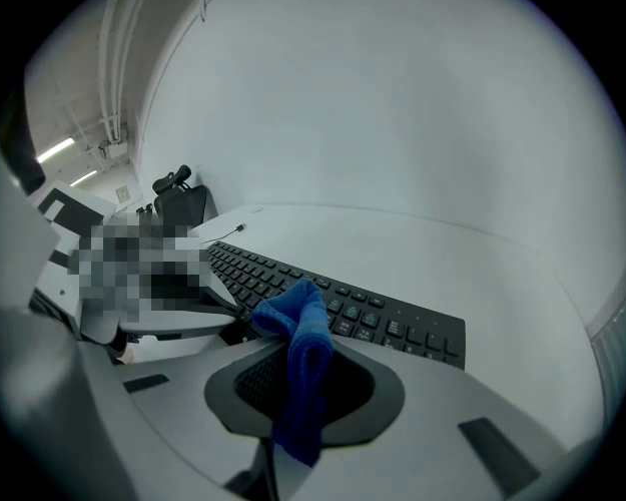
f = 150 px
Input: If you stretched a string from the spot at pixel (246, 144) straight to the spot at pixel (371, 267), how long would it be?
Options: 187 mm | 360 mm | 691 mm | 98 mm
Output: 691 mm
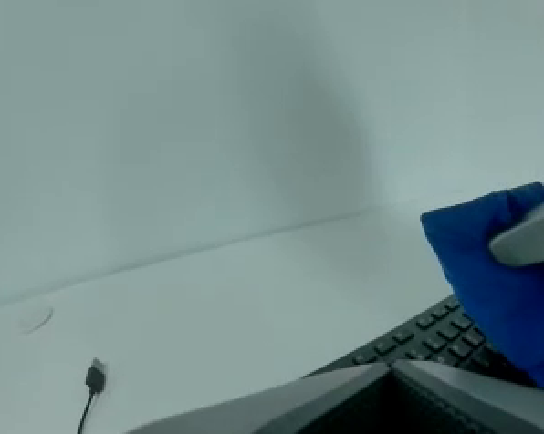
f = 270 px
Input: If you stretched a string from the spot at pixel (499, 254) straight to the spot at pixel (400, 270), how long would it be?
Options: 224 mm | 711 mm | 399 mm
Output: 224 mm
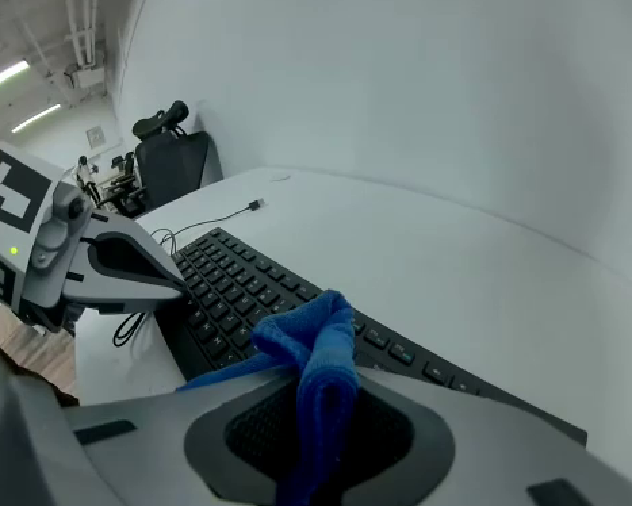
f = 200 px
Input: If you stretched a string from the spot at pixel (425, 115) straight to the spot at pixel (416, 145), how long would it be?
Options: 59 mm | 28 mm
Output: 59 mm
